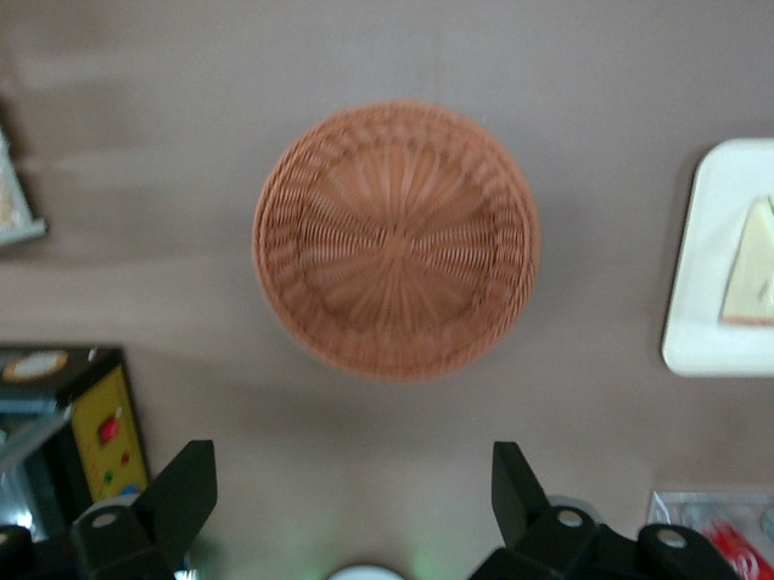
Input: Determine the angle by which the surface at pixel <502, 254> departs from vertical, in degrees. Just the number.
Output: 33
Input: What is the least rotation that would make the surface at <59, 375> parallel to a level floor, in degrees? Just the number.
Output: 90
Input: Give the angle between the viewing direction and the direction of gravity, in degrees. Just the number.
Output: 19
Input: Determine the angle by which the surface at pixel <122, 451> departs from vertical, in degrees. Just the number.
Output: 4
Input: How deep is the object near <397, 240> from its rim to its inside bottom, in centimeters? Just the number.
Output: 4.8
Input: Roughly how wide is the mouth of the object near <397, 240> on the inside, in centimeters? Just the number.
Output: 27.5
